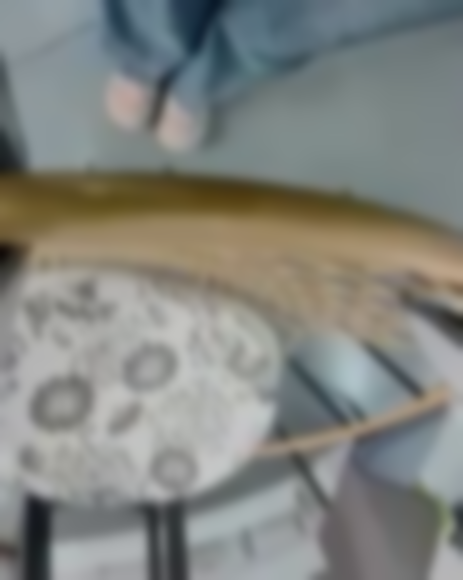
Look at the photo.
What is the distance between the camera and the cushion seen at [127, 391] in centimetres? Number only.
40.6

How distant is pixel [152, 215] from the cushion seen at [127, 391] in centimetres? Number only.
39.2

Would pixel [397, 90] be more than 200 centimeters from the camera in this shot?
No.

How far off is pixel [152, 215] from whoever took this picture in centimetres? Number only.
6.6

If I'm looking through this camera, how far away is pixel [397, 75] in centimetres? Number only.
86.7

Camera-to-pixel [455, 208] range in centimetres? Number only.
120.6

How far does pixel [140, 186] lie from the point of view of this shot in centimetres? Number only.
6.5

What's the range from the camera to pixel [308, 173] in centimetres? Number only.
90.8

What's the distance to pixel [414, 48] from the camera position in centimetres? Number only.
84.3

